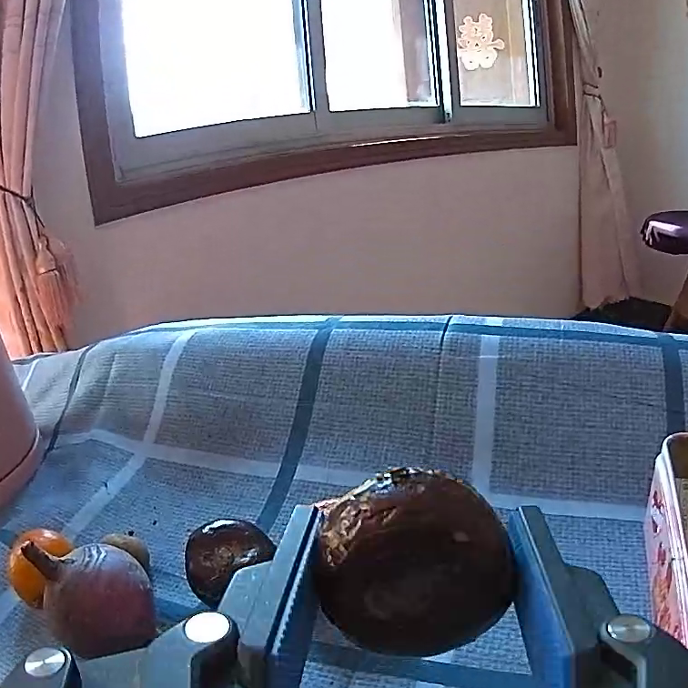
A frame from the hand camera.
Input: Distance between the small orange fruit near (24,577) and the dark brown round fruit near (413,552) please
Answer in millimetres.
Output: 213
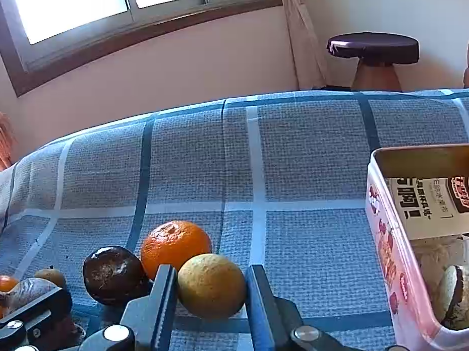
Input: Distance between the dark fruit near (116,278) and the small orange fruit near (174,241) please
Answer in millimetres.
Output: 46
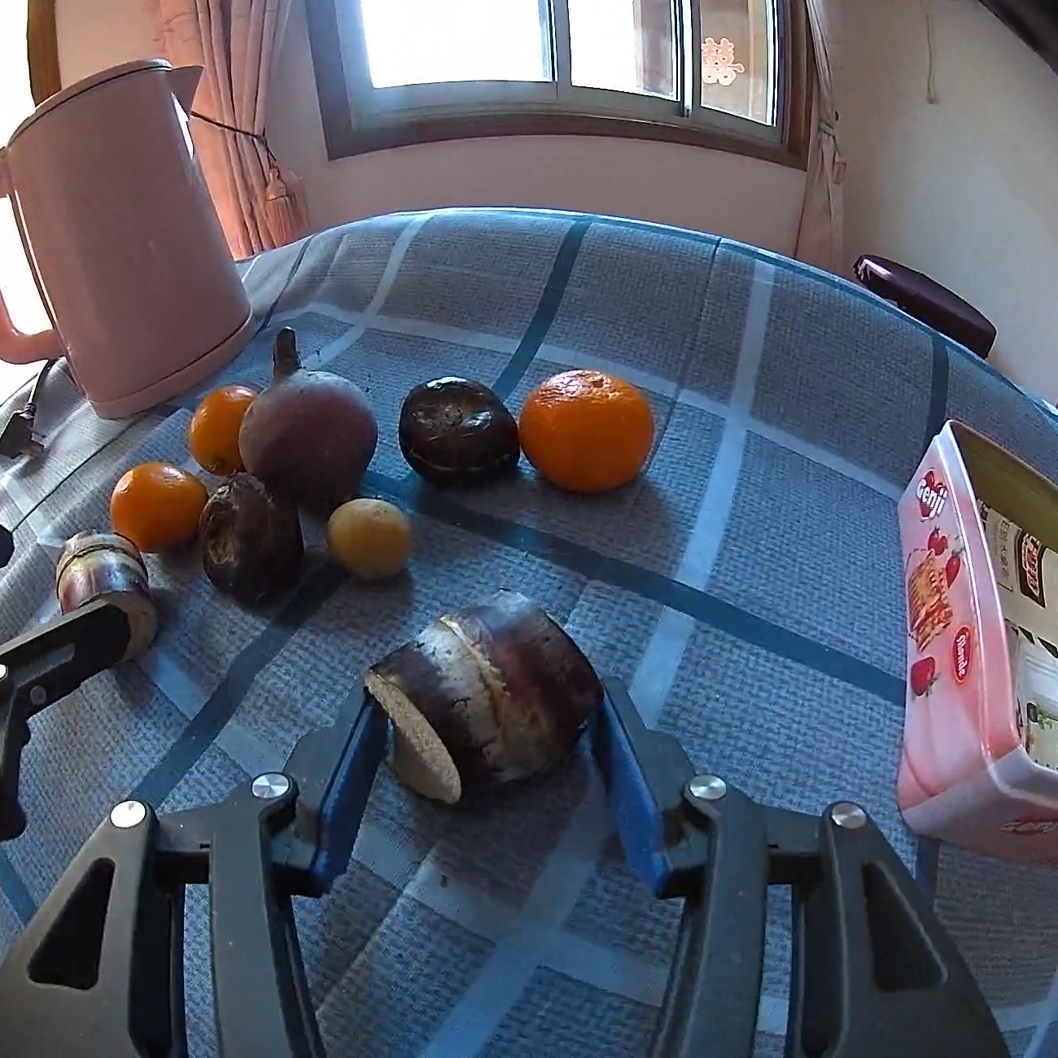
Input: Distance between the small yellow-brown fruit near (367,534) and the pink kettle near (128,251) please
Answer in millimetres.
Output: 247
